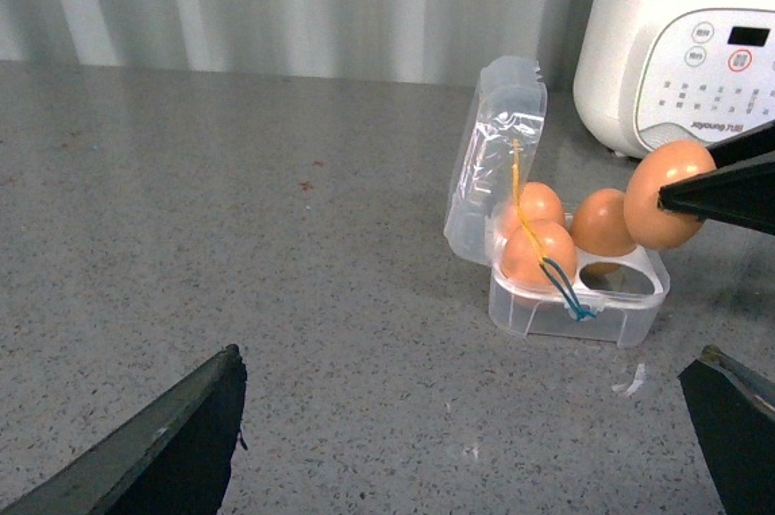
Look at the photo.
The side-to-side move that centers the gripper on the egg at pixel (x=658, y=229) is 11cm right.
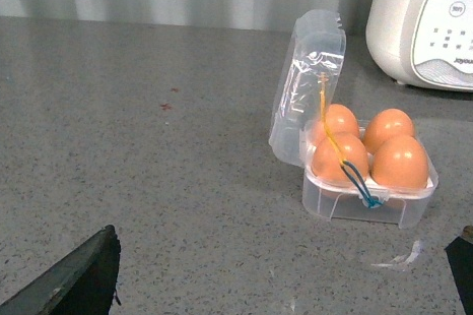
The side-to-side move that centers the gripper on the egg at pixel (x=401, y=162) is 10cm right.
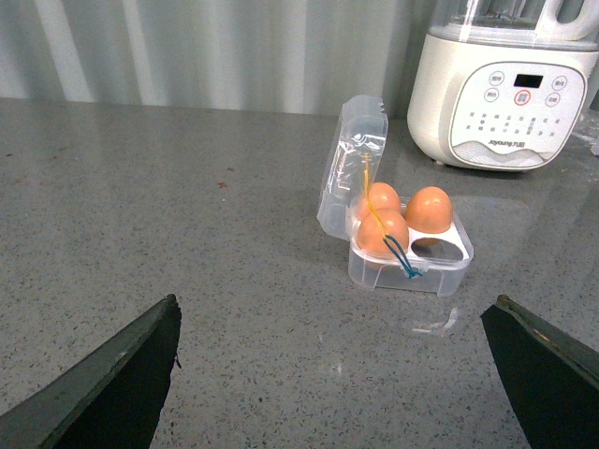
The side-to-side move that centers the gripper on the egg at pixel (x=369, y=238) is 5cm right.
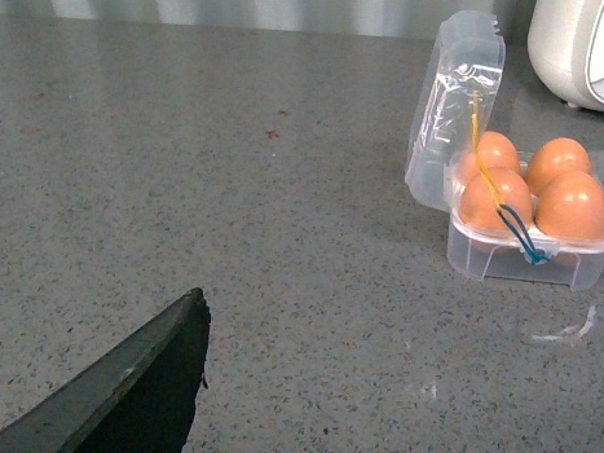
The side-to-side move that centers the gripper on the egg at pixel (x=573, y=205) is 11cm right.
